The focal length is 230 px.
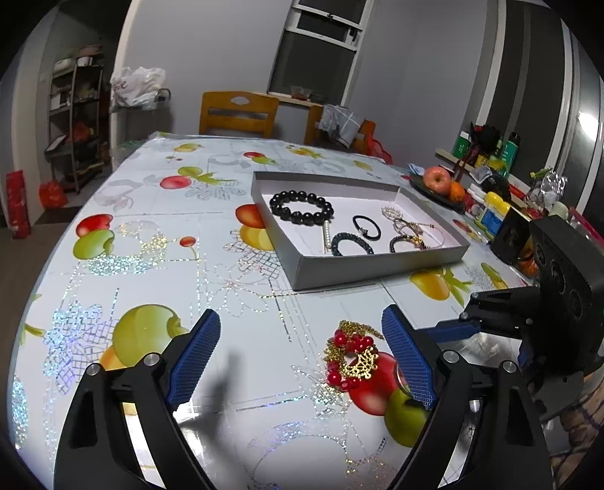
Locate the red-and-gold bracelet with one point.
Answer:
(353, 359)

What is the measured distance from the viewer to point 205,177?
0.342 meters

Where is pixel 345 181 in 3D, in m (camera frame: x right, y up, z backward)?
(0.072, 0.114, -0.372)

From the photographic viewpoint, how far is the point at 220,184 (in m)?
0.331

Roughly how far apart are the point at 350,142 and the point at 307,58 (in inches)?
25.27

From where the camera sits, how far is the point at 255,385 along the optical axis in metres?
0.123

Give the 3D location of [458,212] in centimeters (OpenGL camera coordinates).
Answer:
(45.5, 10.8, -56.5)

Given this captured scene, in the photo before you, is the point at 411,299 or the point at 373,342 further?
the point at 411,299

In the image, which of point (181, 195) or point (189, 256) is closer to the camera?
point (189, 256)

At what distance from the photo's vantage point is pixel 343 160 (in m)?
0.645

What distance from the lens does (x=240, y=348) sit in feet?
0.464

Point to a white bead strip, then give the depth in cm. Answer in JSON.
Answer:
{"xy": [326, 235], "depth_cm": 27.0}

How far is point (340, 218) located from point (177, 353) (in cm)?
28.3

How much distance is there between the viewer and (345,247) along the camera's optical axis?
264mm

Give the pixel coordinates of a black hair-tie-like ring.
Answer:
[366, 228]

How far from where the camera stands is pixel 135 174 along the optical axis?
12.14 inches

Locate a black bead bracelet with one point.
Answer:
(302,207)

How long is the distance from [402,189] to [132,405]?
495mm

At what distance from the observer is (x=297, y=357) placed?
0.146 m

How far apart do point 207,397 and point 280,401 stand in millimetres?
44

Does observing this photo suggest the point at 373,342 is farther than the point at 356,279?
No
